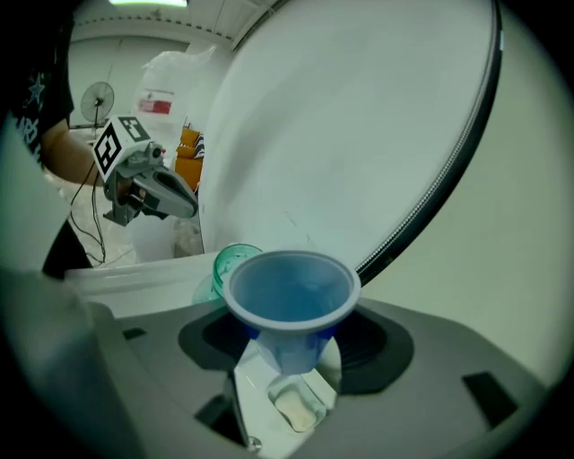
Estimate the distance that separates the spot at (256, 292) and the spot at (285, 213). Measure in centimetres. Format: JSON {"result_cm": 16.8}
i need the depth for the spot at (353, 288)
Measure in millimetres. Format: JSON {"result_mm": 68}
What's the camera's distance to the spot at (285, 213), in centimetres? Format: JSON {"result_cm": 24.4}
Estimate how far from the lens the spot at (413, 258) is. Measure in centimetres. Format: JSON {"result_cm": 18.6}
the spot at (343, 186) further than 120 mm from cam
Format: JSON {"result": true}
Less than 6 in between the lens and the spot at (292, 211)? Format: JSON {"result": false}
